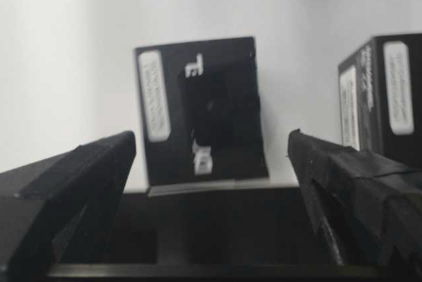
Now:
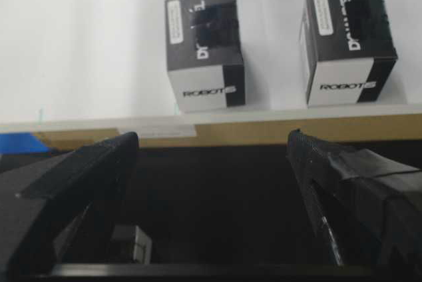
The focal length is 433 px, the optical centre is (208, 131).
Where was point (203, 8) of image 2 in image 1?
[200, 71]
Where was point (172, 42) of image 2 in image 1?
[151, 137]
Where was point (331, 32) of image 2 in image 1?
[411, 130]
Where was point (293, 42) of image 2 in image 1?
[330, 73]
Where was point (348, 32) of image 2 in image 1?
out of view
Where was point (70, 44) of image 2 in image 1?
out of view
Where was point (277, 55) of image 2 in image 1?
[304, 95]
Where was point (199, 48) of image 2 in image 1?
[197, 149]
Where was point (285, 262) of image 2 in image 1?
out of view
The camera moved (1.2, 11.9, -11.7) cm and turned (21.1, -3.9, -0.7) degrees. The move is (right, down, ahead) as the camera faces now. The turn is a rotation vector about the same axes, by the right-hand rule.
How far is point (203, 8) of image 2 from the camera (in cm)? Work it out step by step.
In image 1: (200, 71)
Lens distortion: small
With the camera's turn undone = (200, 71) rotated by (-21.1, 3.9, 0.7) degrees = (230, 233)
Disparity in y = 233 - 8 = 225 px
Pixels from centre = 233 - 131 = 102 px
Depth = (focal length · move down - pixels from centre · move ahead) / disparity = (433 · 11.9 - 102 · (-11.7)) / 225 = (5152.7 - (-1193.4)) / 225 = 6346.1 / 225 = 28.2 cm
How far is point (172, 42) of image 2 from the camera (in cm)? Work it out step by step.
In image 1: (151, 137)
Lens distortion: small
With the camera's turn undone = (151, 137) rotated by (-21.1, 3.9, 0.7) degrees = (177, 304)
Disparity in y = 304 - 42 = 262 px
Pixels from centre = 304 - 131 = 173 px
Depth = (focal length · move down - pixels from centre · move ahead) / disparity = (433 · 11.9 - 173 · (-11.7)) / 262 = (5152.7 - (-2024.1)) / 262 = 7176.8 / 262 = 27.4 cm
